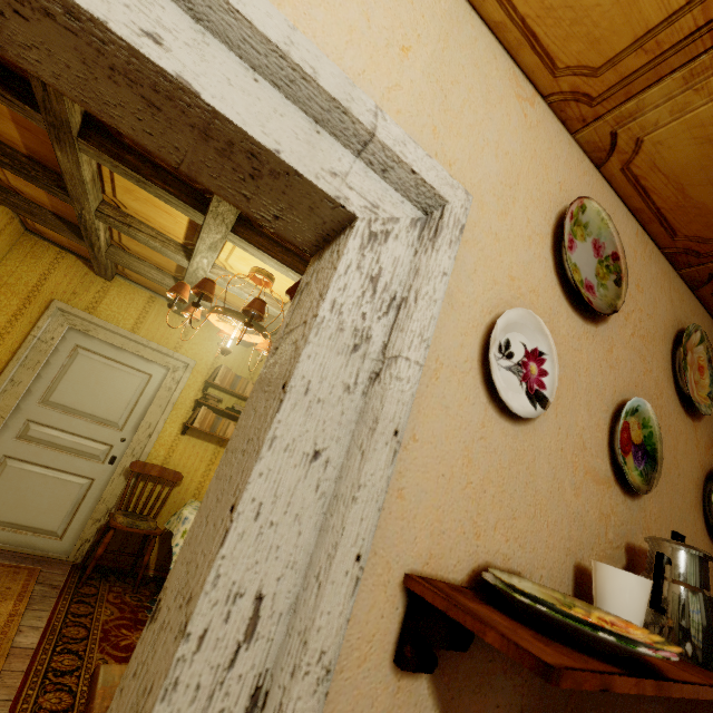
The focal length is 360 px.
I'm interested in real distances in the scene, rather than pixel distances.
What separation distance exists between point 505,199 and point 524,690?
1.16 meters

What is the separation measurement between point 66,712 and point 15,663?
53 centimetres

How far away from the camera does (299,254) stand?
244 centimetres

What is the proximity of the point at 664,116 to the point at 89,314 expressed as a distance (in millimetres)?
4781

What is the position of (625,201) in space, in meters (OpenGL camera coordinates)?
(1.00, 0.58, -1.33)

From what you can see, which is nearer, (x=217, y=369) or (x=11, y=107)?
(x=11, y=107)

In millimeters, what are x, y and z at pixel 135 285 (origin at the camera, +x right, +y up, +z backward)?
(-2607, 834, -4203)

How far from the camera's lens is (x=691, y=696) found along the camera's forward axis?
58 centimetres

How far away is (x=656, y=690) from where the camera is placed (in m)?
0.53

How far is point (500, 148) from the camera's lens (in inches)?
38.2

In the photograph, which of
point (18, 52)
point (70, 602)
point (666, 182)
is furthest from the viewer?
point (70, 602)

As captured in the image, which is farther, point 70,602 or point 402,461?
point 70,602

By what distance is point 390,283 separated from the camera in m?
0.71

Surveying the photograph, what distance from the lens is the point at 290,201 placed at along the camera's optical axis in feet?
2.33

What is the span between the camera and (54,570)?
3.35m

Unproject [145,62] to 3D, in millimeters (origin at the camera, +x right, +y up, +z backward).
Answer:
(-315, 438, -532)

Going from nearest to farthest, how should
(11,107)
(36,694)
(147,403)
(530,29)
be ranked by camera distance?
(530,29), (11,107), (36,694), (147,403)

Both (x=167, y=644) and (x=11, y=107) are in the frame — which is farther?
(x=11, y=107)

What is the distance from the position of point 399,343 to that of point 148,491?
4458mm

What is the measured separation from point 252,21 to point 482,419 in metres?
0.84

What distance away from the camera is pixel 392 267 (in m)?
0.71

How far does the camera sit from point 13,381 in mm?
3566

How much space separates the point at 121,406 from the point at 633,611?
4623mm
